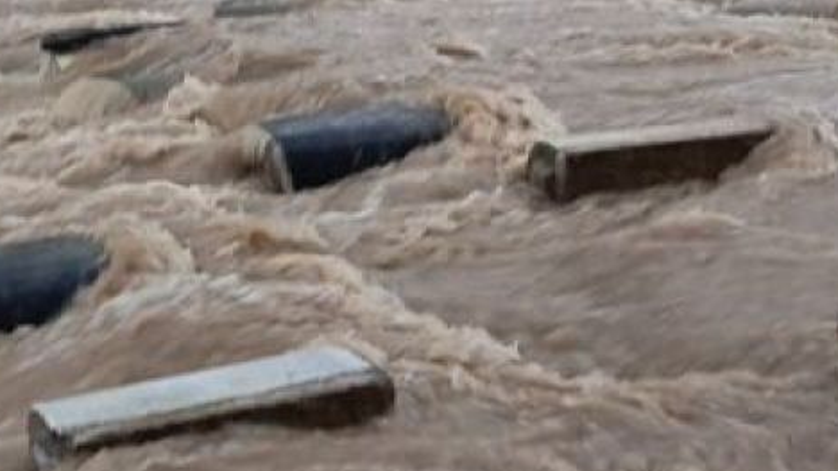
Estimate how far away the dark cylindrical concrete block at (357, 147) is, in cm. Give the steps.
Edge pixels: (264, 159), (451, 127)
True size ≈ 34.8 cm
Size in the image = √((451 − 264)² + (159 − 127)²) = 190 px
Focal length ≈ 1780 px
Distance from the camera = focal length × true size / size in the image = 1780 × 34.8 / 190 = 326.0 cm
